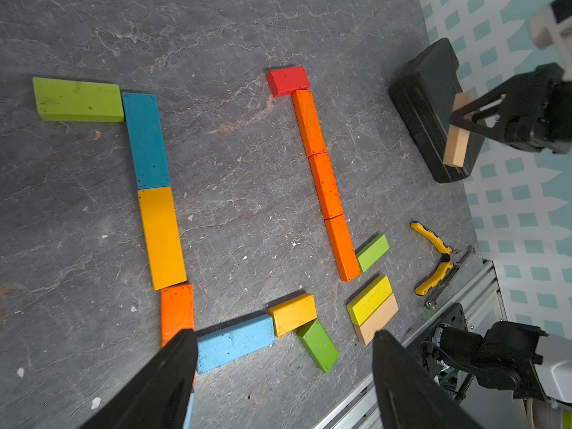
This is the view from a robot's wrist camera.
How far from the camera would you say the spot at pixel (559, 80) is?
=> 24.0 centimeters.
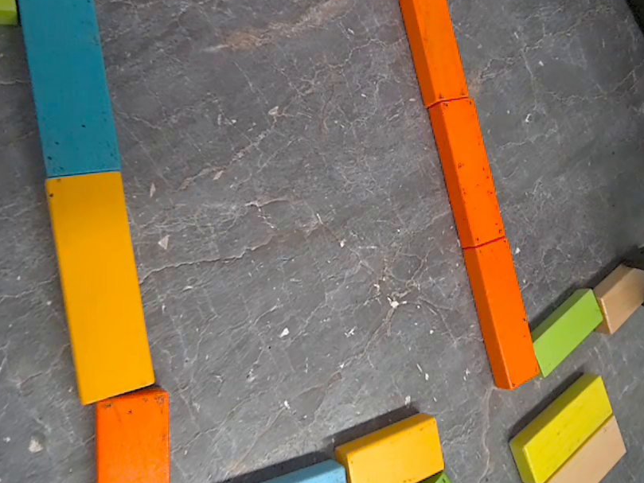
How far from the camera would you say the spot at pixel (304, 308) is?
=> 29.2 centimeters.
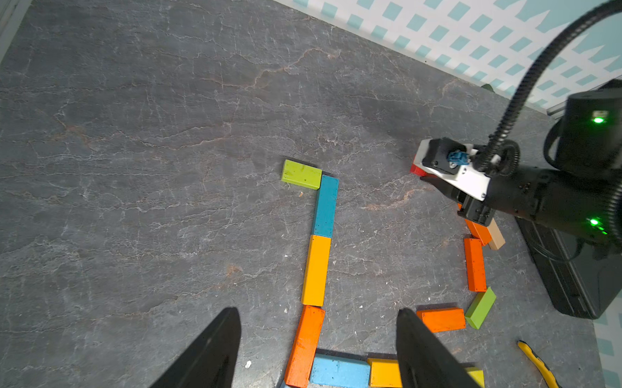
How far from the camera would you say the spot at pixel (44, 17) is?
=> 30.6 centimeters.
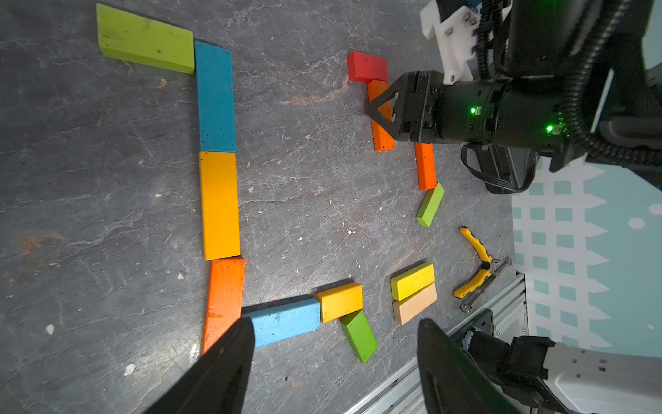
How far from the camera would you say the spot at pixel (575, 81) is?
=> 15.1 centimeters.
